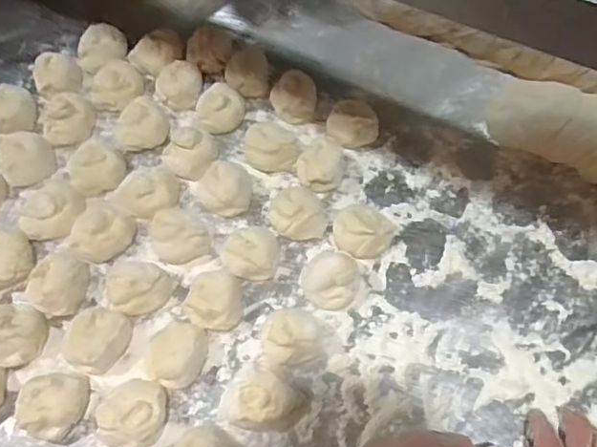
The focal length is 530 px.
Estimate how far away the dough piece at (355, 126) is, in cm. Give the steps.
Endpoints: (325, 123), (379, 123)
True size: about 5.8 cm
Size in pixels = 379 - 325 = 54 px
Depth = focal length * true size / size in pixels = 530 * 5.8 / 54 = 56.9 cm
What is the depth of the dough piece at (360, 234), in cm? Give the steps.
Endpoints: (332, 231), (395, 231)
True size: about 6.3 cm
Size in pixels = 395 - 332 = 63 px
Depth = focal length * true size / size in pixels = 530 * 6.3 / 63 = 53.0 cm
